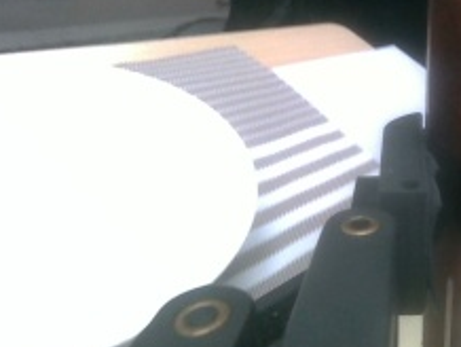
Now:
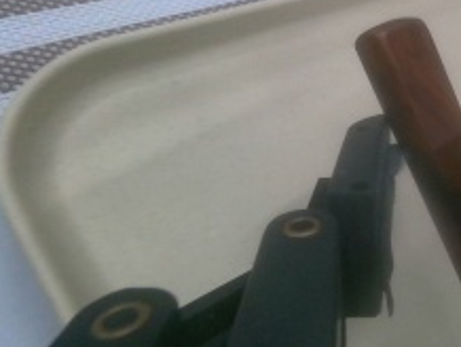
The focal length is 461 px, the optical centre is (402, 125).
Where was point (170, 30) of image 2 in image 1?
out of view
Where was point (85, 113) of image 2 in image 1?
out of view
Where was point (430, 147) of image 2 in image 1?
moved
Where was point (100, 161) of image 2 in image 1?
out of view
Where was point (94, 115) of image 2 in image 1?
out of view
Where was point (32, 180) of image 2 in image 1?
out of view
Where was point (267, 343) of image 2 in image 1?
on the gripper
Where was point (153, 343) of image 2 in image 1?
on the gripper
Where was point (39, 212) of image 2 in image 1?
out of view
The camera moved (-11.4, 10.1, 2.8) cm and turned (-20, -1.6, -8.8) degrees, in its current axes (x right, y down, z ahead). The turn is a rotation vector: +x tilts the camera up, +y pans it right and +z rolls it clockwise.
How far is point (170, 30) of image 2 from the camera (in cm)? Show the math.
Match in image 1: out of view, so can't triangulate
Estimated depth ≈ 13.1 cm
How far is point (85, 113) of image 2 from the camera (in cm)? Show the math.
Match in image 1: out of view, so can't triangulate
Estimated depth ≈ 11.7 cm
